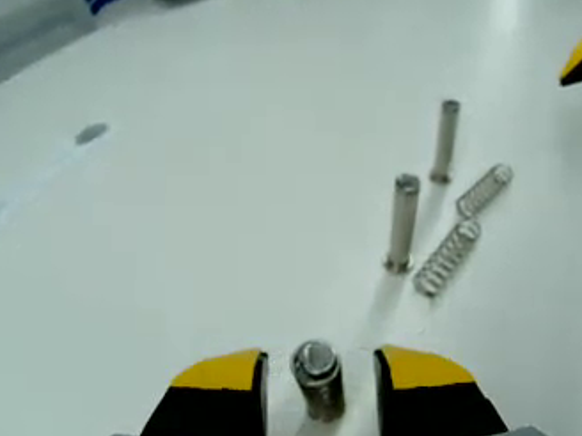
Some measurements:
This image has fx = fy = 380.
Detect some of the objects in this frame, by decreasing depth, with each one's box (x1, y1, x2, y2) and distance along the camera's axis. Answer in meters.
1. metal spring: [456, 165, 513, 218]; 0.224 m
2. metal cylinder: [429, 99, 460, 184]; 0.215 m
3. metal spring: [413, 220, 481, 298]; 0.190 m
4. metal cylinder: [385, 174, 421, 273]; 0.161 m
5. metal cylinder: [291, 340, 344, 422]; 0.101 m

